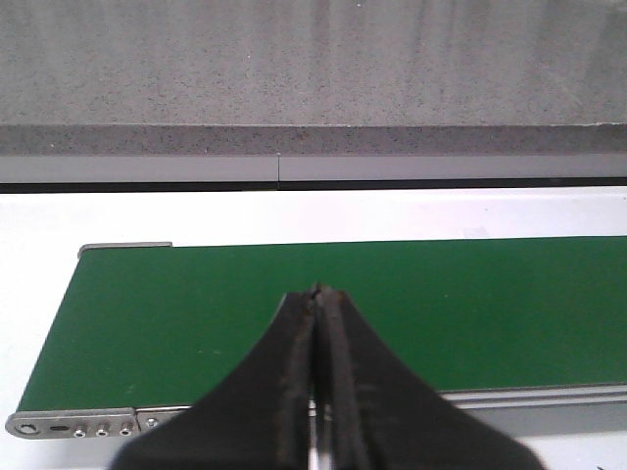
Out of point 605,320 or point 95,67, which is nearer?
point 605,320

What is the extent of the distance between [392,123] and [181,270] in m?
0.288

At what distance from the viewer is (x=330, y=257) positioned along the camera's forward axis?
423mm

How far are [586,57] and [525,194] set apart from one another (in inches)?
10.65

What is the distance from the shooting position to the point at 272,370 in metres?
0.079

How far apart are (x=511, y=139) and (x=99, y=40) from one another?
0.580 meters

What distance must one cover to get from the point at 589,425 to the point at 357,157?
350mm

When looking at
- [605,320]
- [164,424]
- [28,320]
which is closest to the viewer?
[164,424]

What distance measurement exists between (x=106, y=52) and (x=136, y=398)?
518 millimetres

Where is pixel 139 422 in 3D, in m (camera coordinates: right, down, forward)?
(-0.114, 0.137, 0.317)

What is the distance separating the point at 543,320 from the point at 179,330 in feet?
0.914

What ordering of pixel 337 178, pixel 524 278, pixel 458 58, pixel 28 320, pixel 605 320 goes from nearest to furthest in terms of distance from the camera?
pixel 605 320, pixel 524 278, pixel 28 320, pixel 337 178, pixel 458 58

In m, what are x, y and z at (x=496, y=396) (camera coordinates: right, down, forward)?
(0.125, 0.126, 0.333)

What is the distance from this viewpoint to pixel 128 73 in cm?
61.8

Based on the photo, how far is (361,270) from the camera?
1.351ft

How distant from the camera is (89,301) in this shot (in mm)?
378

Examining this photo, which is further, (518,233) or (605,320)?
(518,233)

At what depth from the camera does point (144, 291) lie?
1.271 ft

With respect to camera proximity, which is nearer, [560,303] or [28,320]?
[560,303]

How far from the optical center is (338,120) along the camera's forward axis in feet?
1.798

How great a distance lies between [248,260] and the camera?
0.417 metres

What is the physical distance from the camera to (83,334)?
0.354 m

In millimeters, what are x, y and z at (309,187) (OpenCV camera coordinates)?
(-7, -33, 610)
